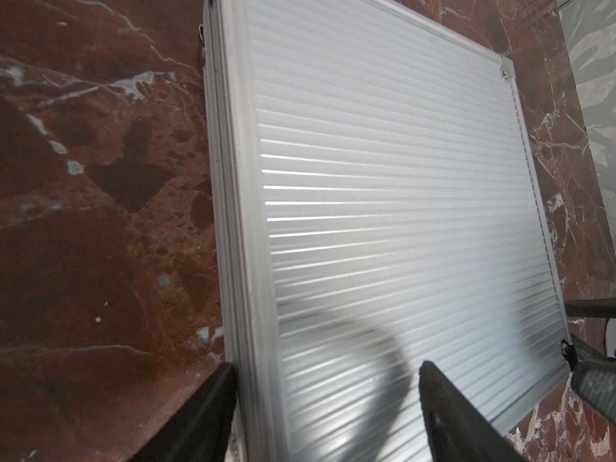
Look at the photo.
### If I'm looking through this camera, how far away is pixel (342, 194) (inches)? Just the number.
3.9

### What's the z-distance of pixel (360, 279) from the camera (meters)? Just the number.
0.099

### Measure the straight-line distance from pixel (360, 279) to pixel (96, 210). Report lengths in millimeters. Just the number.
118

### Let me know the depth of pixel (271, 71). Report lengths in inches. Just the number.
3.8

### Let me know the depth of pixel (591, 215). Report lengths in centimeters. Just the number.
38.0

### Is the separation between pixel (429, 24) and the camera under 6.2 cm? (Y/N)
N

